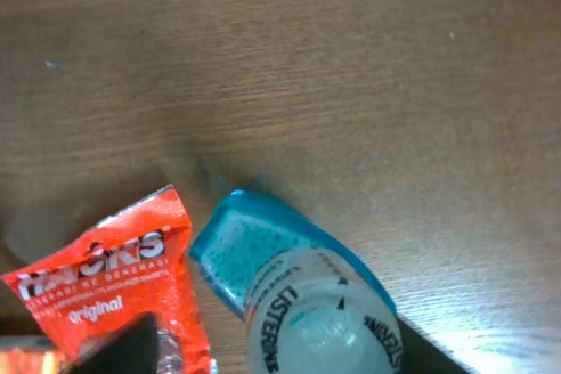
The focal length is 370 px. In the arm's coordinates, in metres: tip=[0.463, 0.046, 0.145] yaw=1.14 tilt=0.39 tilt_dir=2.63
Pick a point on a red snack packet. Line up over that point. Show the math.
Red snack packet: at (113, 277)
Spot straight below the gripper: (267, 333)
Gap right in the picture ≈ -0.085 m
Gap up in the picture ≈ -0.016 m (as if seen from straight overhead; perspective puts the point's pixel above the landing spot)
Picture right, in the arm's axes = (cos(yaw), sin(yaw)) = (cos(1.14), sin(1.14)) = (0.418, 0.909)
Picture up, in the arm's axes = (-sin(yaw), cos(yaw)) = (-0.909, 0.418)
Move = gap right · picture right + gap up · picture up = -0.085 · (0.418, 0.909) + (-0.016) · (-0.909, 0.418) = (-0.021, -0.084) m
Goal = tip + move = (0.463, 0.046) + (-0.021, -0.084) = (0.442, -0.038) m
Length of the move = √((-0.021)² + (-0.084)²) = 0.087 m
Lined up already (within 0.02 m)? 0.087 ≥ 0.02, so no
